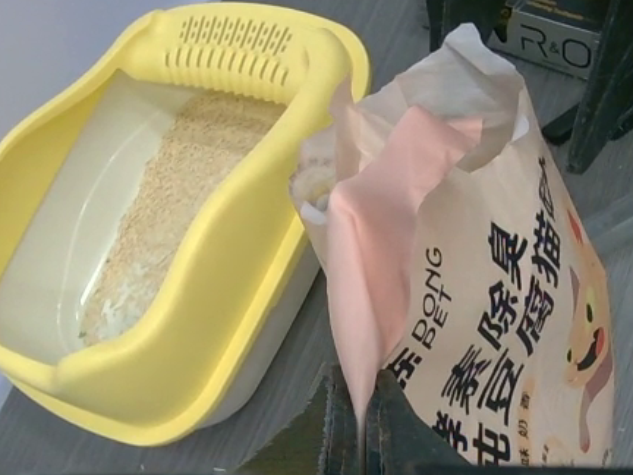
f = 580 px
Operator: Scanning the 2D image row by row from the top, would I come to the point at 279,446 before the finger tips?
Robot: no
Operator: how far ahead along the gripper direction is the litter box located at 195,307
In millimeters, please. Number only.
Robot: 151
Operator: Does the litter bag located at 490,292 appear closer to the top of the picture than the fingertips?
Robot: yes
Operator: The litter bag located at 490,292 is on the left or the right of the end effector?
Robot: right
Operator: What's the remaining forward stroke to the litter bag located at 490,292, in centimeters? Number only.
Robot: 5.4
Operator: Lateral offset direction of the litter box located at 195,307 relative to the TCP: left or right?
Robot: left
